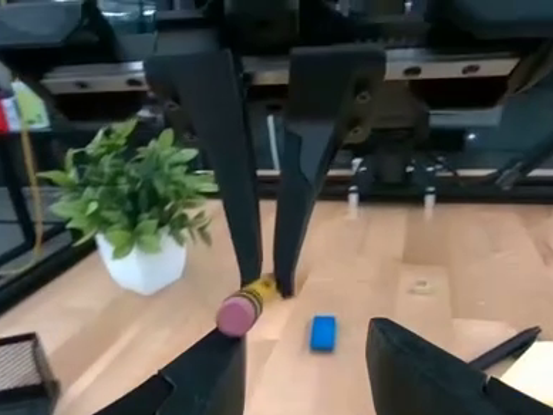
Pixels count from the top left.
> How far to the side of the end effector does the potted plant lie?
14.2 cm left
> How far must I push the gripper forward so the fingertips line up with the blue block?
25.7 cm
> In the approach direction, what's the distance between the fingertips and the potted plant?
33.7 cm
